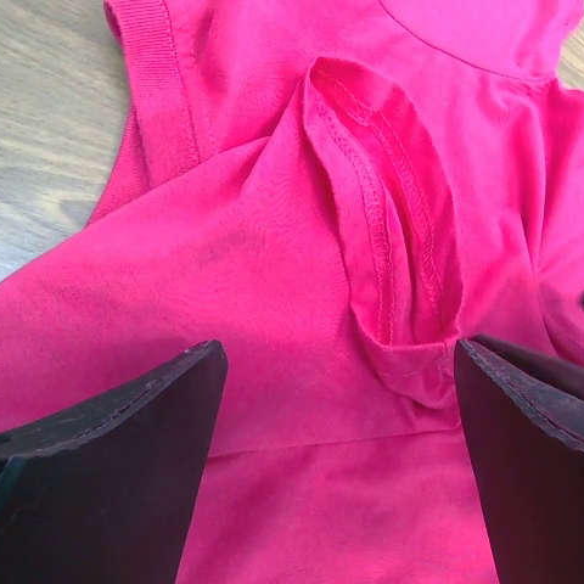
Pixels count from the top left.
The axial distance from the jaws to the pink cloth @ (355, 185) is 8 cm.
